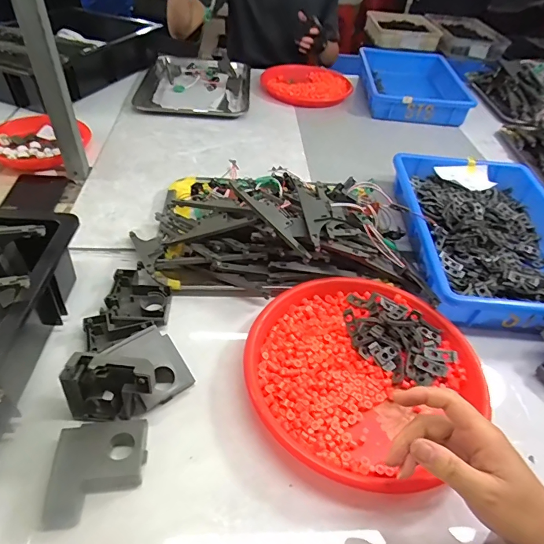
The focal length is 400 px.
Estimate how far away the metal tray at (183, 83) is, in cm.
102.0
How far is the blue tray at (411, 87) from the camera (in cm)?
108.8
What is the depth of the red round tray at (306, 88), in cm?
106.6
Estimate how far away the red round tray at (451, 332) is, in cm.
44.8
